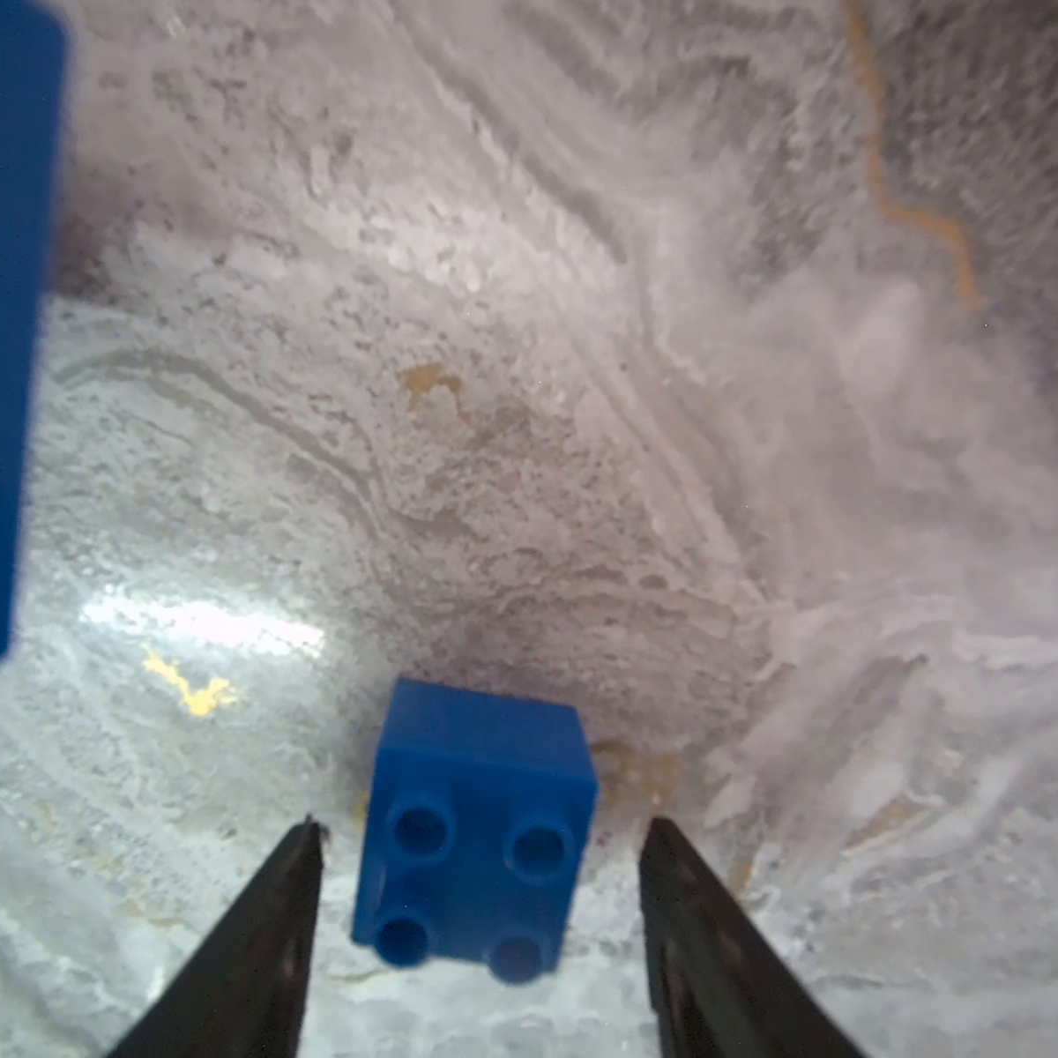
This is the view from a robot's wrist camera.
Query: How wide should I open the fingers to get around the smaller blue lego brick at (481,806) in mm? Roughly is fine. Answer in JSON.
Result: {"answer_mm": 30}
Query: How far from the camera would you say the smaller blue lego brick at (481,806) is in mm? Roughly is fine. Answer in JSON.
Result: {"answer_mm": 82}
